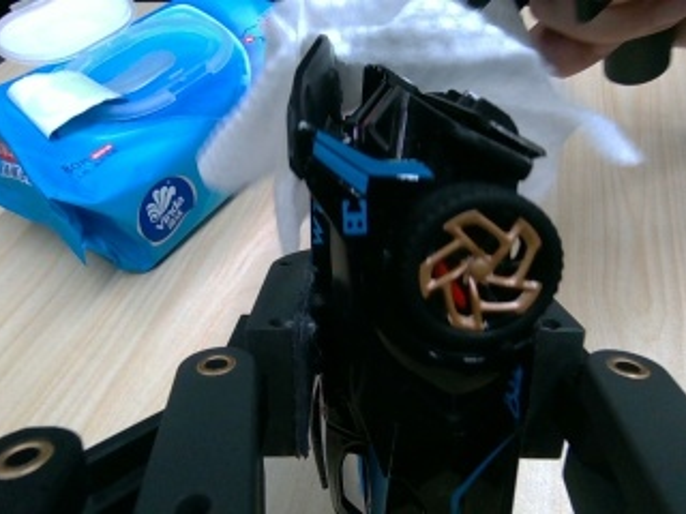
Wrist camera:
the spot at [76, 131] z distance from camera	233 mm
sensor-to-spot at [7, 144] distance	213 mm
range the spot at [7, 356] to the spot at [7, 144]	99 mm
further back: the spot at [558, 461] or the spot at [389, 350]	The spot at [558, 461]
the spot at [500, 240] camera range	64 mm
the spot at [7, 356] depth value	223 mm
